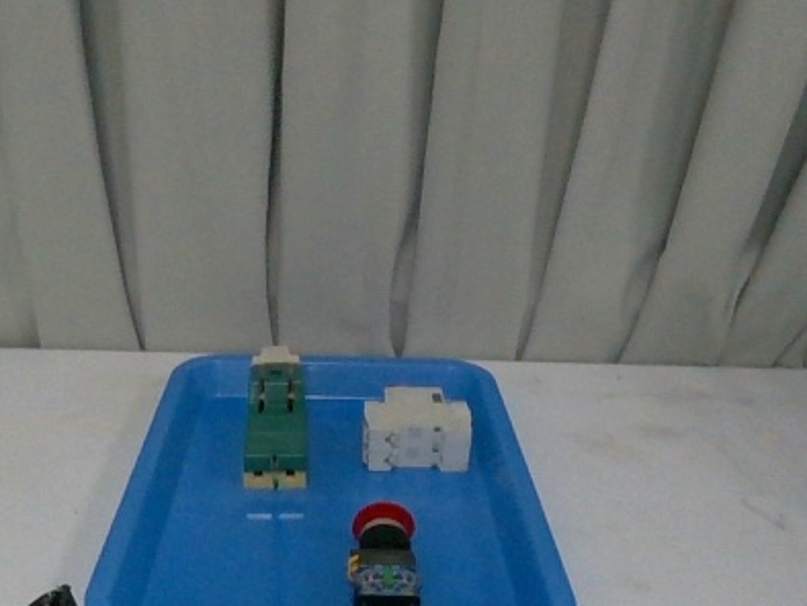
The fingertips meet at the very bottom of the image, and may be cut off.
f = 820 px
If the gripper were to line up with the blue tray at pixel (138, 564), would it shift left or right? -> That's left.
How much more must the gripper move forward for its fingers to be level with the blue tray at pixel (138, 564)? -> I'd say 11.8 inches.
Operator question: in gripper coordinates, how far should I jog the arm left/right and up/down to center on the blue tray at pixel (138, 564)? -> Shift 4.6 inches left and 9.5 inches down.
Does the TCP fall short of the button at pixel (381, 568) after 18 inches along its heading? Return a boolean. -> False
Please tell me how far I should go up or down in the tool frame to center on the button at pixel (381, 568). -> Shift 8.9 inches down.
